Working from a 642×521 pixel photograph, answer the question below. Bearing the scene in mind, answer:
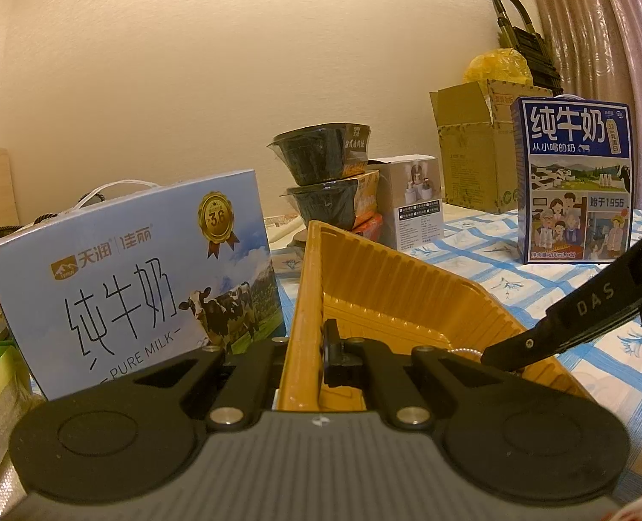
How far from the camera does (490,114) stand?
715 millimetres

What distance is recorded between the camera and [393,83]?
112.1cm

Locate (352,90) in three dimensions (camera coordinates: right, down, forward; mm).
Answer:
(120, -644, 1083)

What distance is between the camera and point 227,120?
981 mm

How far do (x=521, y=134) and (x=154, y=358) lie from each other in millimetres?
550

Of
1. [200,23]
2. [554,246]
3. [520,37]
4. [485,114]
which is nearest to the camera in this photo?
[554,246]

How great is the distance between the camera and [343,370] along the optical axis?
3.91 inches

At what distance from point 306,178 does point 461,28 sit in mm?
1397

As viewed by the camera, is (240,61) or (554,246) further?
(240,61)

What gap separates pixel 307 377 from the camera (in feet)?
0.303

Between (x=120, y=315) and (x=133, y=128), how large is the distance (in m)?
0.985

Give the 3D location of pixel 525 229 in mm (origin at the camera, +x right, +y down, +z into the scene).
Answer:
(336, -48, 441)

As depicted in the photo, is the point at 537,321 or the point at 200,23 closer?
the point at 537,321

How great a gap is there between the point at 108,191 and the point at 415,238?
3.159 feet

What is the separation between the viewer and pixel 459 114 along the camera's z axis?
2.725 ft

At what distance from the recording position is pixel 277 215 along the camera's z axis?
1.117 metres

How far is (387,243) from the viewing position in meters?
0.621

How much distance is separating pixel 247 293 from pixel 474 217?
0.703 meters

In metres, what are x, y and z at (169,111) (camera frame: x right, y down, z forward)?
(-0.518, -0.503, 0.906)

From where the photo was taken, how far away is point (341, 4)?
3.168 ft

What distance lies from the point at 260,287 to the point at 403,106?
113.0cm

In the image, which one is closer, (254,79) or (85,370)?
(85,370)

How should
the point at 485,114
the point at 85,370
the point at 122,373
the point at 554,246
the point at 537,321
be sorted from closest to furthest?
the point at 85,370 < the point at 122,373 < the point at 537,321 < the point at 554,246 < the point at 485,114
